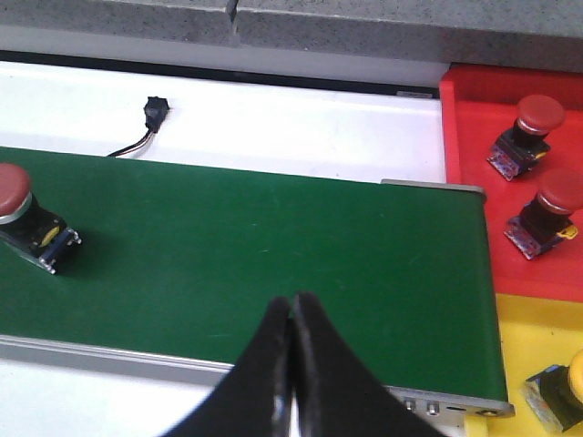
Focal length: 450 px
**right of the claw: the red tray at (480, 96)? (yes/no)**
Yes.

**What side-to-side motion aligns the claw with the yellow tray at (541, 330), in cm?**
Right 18.8 cm.

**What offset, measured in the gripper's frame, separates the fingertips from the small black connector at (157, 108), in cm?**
Left 14.3 cm; up 0.3 cm; forward 37.8 cm.

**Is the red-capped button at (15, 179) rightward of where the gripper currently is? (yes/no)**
No.

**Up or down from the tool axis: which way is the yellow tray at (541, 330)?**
Down.

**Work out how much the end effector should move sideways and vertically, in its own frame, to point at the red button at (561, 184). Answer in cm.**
Right 19.3 cm; down 2.8 cm.

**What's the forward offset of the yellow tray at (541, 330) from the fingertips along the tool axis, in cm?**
Approx. 19.4 cm.

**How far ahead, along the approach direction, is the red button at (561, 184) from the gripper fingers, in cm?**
Approx. 21.6 cm.

